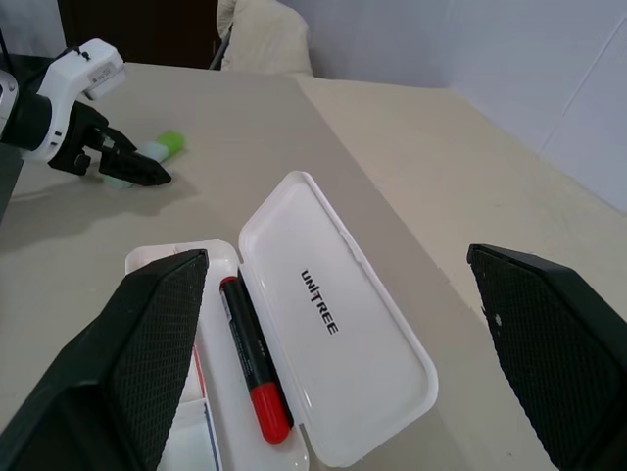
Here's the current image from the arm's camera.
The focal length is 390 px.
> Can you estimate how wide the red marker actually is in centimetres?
2.0
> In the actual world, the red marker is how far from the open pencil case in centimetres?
6.0
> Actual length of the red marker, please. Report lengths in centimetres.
12.3
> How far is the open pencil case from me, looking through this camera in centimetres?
24.4
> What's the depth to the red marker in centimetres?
25.6
